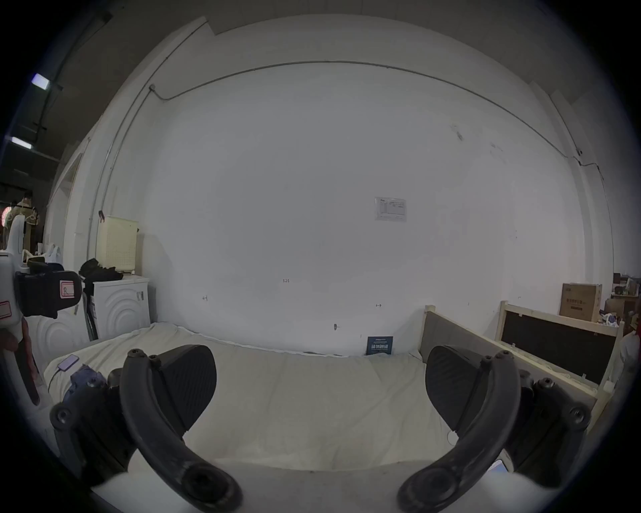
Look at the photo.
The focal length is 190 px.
Q1. Find the distance between the point at <197, 129> and the camera.
A1. The z-distance from the camera to the point at <197, 129> is 131 cm.

Q2. Compute the depth of the point at <385, 250> in camera coordinates.
A2. Relative to the camera, the point at <385, 250> sits at a depth of 120 cm.

Q3. Tell me if the point at <225, 130> is beyond 72 cm from the camera. (Y/N)
A3. Y.

Q4. Quick one: depth of the point at <249, 357>?
A4. From the lens, the point at <249, 357> is about 97 cm away.

Q5. Give me the direct distance from the point at <225, 130> to the point at <266, 188>.
A5. The real-world distance between the point at <225, 130> and the point at <266, 188> is approximately 76 cm.

Q6. What distance separates the point at <266, 188> from the camera?
A6. Along the camera's viewing axis, the point at <266, 188> is 125 cm out.

